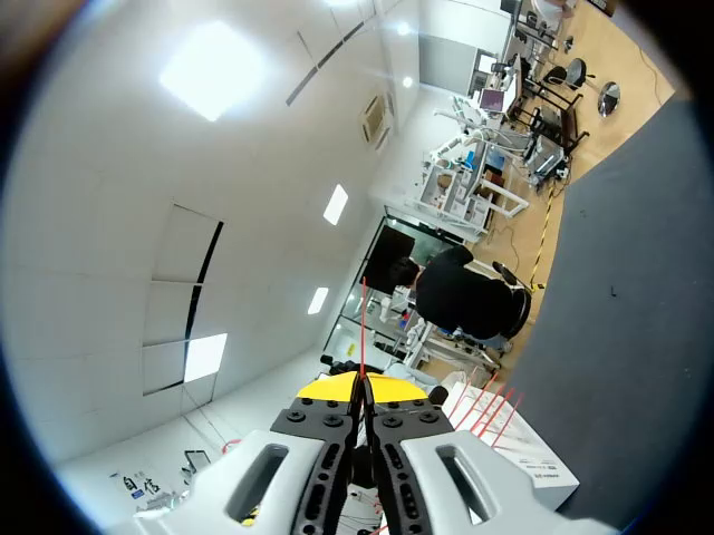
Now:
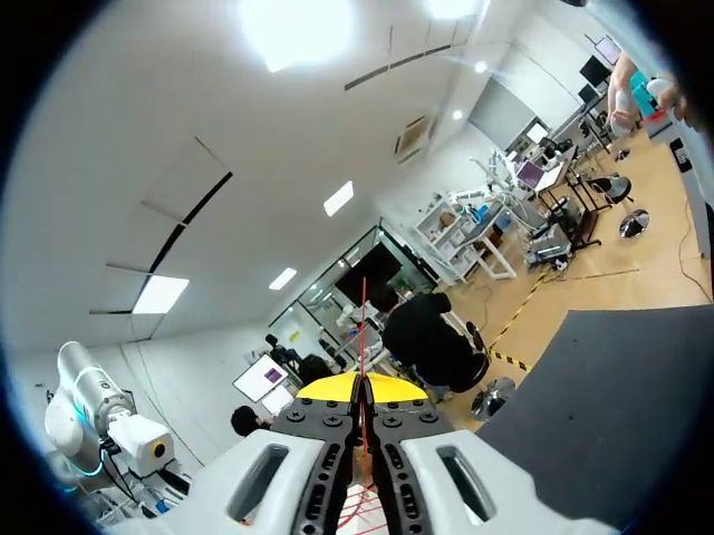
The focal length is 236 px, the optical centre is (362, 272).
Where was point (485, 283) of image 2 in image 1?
[505, 224]
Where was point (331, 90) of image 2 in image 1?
[276, 111]
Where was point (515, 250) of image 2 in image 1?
[518, 180]
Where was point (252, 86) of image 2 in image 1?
[203, 140]
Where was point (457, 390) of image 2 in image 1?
[510, 335]
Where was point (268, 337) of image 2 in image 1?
[322, 358]
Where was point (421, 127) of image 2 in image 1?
[379, 108]
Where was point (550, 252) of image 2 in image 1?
[548, 165]
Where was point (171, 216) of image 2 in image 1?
[184, 282]
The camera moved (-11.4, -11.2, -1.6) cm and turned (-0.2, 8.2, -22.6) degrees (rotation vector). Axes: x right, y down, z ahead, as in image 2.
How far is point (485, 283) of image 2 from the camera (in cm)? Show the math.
Same point in image 1: (505, 224)
Lens distortion: too large to triangulate
Depth ≈ 329.5 cm
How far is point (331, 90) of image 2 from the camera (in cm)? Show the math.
Same point in image 1: (276, 111)
Lens distortion: too large to triangulate
Depth ≈ 158.4 cm
